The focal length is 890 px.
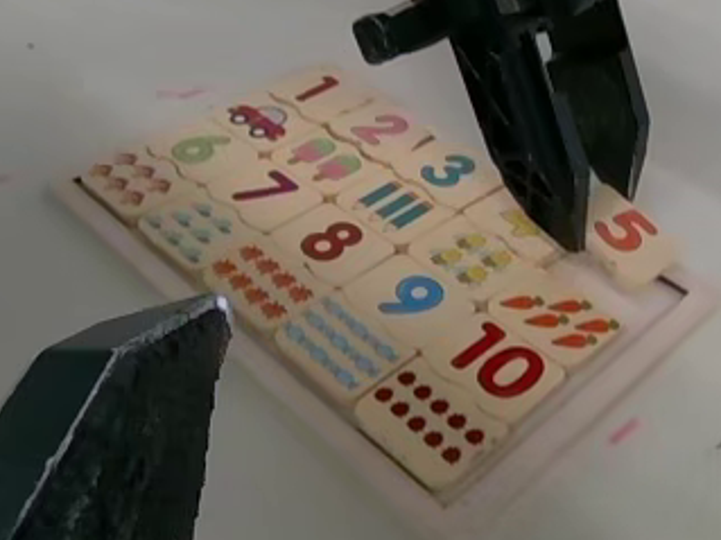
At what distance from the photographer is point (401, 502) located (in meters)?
0.22

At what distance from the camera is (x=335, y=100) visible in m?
0.36

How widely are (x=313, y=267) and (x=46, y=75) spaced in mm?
173

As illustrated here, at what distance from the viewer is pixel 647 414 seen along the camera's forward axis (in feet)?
0.79

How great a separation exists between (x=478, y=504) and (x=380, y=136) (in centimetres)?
16.1

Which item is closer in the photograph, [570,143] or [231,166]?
[570,143]

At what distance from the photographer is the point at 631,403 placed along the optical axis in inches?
9.61

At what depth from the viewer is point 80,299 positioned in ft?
0.93

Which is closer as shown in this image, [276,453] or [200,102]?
[276,453]

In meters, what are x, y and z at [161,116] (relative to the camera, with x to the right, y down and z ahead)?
(-0.078, -0.061, 0.359)

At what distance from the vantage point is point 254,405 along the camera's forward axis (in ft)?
0.81

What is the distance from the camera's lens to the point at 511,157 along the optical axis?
27.3 centimetres

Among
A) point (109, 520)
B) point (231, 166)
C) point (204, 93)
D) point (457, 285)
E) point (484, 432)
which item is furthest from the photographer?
point (204, 93)

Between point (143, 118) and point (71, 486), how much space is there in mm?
307

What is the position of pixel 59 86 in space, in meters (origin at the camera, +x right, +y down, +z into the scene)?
(-0.124, -0.076, 0.377)

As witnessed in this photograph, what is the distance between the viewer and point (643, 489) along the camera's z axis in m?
0.22

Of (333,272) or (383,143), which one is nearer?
(333,272)

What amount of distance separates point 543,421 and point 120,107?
221 millimetres

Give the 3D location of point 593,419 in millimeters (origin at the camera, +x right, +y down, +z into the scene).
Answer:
(65, 42, 240)

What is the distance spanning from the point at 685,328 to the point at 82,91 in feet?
0.85

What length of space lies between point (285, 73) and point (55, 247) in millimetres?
130

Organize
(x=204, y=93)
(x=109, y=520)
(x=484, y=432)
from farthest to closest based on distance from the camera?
1. (x=204, y=93)
2. (x=484, y=432)
3. (x=109, y=520)

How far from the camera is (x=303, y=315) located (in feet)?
0.88
